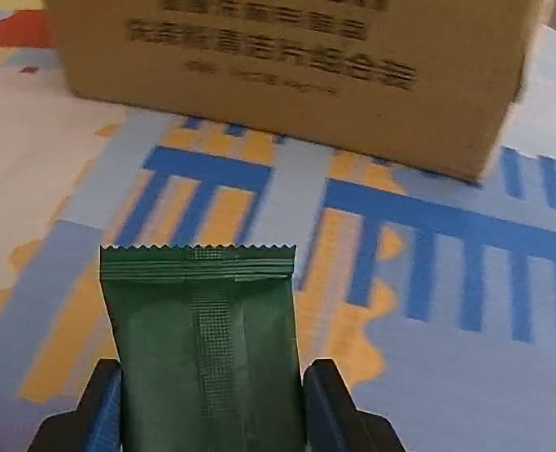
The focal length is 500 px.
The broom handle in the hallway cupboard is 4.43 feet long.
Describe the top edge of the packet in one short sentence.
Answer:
The top edge has a zigzag, serrated cut.
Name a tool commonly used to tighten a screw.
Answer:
a screwdriver
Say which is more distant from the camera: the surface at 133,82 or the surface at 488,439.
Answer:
The surface at 133,82
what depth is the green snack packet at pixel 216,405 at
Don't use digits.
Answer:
Eleven centimetres
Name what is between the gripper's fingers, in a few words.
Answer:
a dark green packet
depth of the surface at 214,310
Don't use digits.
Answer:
Twelve centimetres
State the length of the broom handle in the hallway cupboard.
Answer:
4.43 feet
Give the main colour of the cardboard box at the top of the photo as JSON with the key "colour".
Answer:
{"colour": "brown"}
